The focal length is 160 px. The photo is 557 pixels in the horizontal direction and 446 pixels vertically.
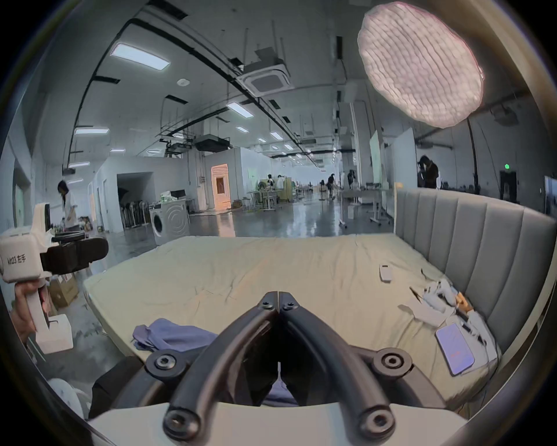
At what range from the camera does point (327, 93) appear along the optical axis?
17.209 ft

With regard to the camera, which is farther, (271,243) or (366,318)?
(271,243)

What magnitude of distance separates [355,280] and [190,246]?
3.982 feet

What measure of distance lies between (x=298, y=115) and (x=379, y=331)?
27.667ft

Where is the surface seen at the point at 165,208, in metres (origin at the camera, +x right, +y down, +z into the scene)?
(-2.003, -0.256, 2.458)

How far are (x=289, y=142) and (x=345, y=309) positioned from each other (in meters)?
7.84

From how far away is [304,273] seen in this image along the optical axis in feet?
2.34

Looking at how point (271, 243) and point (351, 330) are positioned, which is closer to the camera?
point (351, 330)

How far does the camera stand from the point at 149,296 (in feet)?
1.79

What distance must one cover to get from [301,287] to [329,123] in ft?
26.41

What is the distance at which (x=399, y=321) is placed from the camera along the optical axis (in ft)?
1.11

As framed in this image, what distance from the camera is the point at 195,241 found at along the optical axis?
1.36 metres

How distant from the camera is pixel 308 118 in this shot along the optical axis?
6.75 metres

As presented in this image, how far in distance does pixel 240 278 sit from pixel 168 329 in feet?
1.29

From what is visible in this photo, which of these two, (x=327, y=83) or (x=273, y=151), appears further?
(x=273, y=151)

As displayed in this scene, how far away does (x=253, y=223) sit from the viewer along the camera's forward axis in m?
4.43

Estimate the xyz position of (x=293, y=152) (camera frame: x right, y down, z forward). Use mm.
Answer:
(672, -3277, 7193)

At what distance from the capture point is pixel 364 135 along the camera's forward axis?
16.143ft

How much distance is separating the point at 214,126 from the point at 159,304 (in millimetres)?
8130

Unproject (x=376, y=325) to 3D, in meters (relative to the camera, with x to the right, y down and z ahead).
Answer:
(0.280, 0.293, 0.355)

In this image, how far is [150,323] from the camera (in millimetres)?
386

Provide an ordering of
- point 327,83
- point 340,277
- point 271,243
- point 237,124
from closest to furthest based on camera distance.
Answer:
point 340,277
point 271,243
point 327,83
point 237,124

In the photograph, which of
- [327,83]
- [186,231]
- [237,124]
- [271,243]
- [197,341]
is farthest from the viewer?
[237,124]
